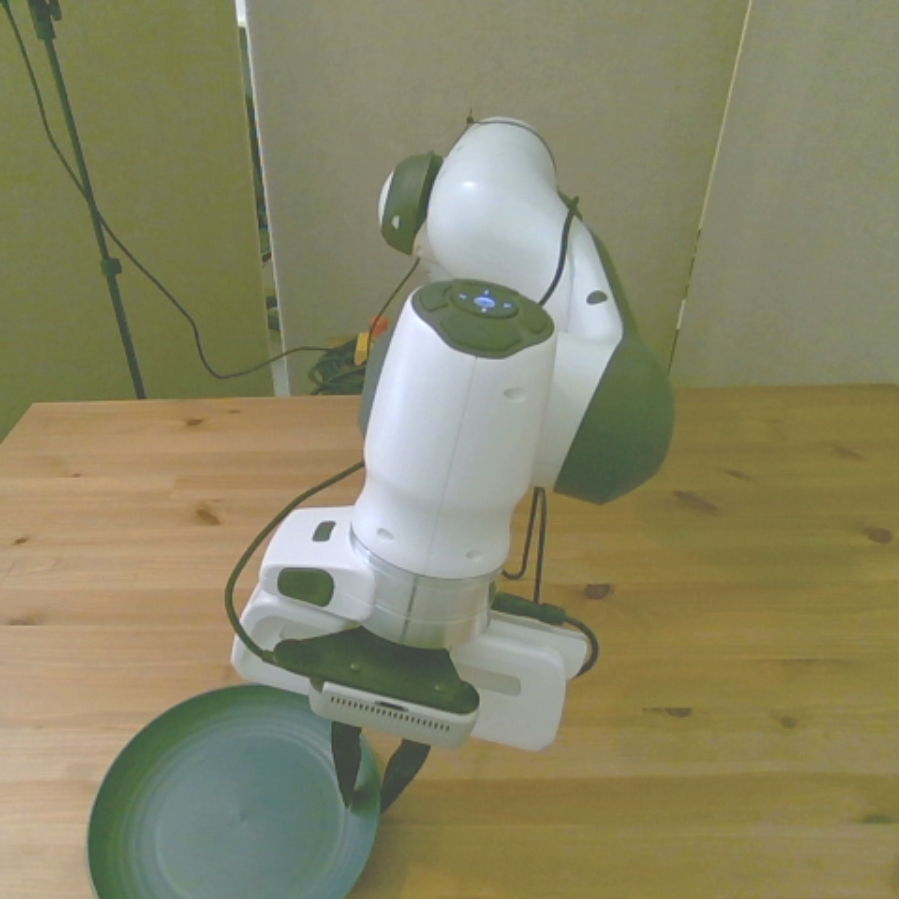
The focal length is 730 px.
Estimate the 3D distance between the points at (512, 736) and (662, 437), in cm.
19.4
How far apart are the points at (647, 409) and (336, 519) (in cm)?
18.6
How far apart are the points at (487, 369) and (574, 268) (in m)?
0.247
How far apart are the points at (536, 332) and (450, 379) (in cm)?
4.6
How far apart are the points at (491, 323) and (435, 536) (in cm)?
10.6
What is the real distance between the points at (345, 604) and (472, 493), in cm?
9.8
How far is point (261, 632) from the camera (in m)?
0.430
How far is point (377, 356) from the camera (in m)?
0.409
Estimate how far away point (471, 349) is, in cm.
32.1
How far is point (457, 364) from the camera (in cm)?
32.3
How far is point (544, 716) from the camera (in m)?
0.415
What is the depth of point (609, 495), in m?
0.429
